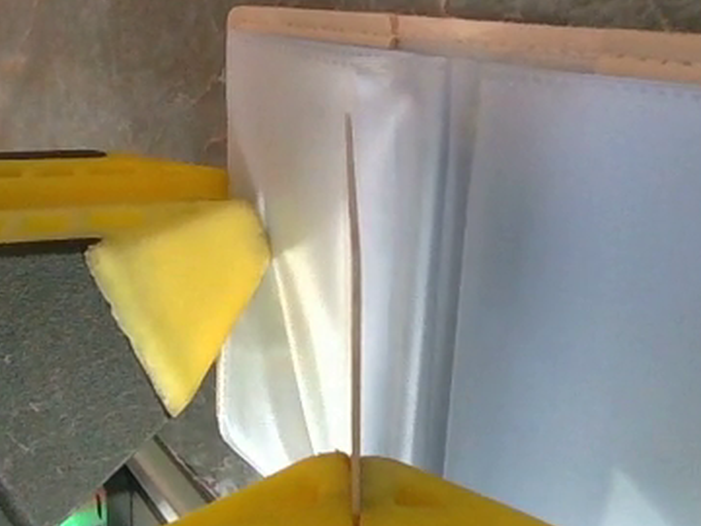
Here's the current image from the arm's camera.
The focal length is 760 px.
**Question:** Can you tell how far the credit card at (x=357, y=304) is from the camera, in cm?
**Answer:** 13.5 cm

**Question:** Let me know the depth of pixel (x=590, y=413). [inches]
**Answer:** 3.9 in

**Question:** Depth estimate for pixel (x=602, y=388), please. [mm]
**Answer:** 98 mm

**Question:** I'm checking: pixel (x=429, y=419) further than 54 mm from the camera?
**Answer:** Yep

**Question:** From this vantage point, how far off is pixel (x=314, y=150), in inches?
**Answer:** 5.6 in

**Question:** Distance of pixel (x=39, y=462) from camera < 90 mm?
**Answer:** Nope

